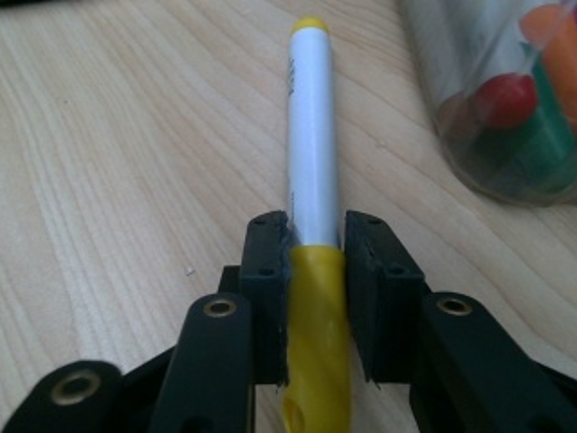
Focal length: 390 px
Answer this for the image: the point at <114, 390> closer to the camera than the point at <527, 340>?
Options: No | Yes

Yes

Answer this for the image: the point at <74, 179> closer to the camera than the point at <343, 349>?
Options: No | Yes

No

Quick one: depth of the point at <507, 300>?
Options: 11.1 centimetres | 7.7 centimetres | 22.9 centimetres | 16.0 centimetres

11.1 centimetres

what depth is the point at <435, 399> at
Options: 1.6 centimetres | 6.6 centimetres | 0.8 centimetres | 3.2 centimetres

6.6 centimetres

What's the depth of the yellow marker at <312, 154> in this frame?
Options: 46.3 centimetres | 21.4 centimetres | 9.9 centimetres | 4.6 centimetres

9.9 centimetres

camera to the point at <181, 103> distance pls
Options: 9.2 centimetres | 20.7 centimetres | 13.8 centimetres | 6.2 centimetres

13.8 centimetres

I'd like to know the distance between the yellow marker at <312, 154> and the point at <181, 103>.
Options: 1.1 centimetres | 1.9 centimetres | 6.4 centimetres | 3.5 centimetres

6.4 centimetres

